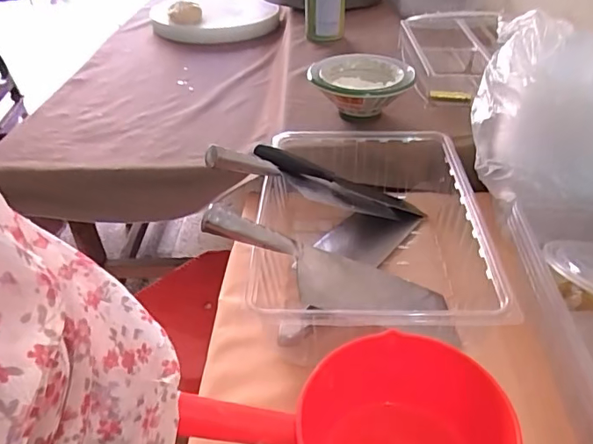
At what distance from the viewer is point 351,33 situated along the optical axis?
1.345 m

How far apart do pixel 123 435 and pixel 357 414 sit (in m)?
0.326

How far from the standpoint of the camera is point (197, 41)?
156.0cm

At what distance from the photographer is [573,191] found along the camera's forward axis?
0.623 m

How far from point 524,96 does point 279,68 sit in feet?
2.529

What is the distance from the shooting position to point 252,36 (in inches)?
62.01

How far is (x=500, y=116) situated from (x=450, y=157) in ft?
0.363

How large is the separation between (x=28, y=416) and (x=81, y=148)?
95.2 cm

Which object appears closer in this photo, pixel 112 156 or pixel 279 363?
pixel 279 363

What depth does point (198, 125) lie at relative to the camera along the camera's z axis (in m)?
1.086

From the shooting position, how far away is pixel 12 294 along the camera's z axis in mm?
152

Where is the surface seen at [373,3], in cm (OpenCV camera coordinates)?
(23.9, -67.5, 153.0)

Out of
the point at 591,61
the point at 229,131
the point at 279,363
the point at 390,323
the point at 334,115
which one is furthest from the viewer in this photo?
the point at 229,131

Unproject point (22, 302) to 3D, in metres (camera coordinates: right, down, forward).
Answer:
(-0.083, 0.024, 0.153)

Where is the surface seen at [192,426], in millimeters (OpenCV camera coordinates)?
(-83, 164, 403)

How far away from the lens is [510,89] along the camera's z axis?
0.603 m

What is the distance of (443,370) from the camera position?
18.58 inches

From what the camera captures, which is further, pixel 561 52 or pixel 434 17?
pixel 434 17

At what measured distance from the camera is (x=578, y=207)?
606 mm

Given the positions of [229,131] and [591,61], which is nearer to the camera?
[591,61]

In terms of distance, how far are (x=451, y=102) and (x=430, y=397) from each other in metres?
0.632

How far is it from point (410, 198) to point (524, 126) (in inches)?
10.04

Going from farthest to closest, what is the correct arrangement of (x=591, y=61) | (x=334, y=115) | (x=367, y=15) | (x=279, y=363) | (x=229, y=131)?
(x=367, y=15) → (x=229, y=131) → (x=334, y=115) → (x=591, y=61) → (x=279, y=363)
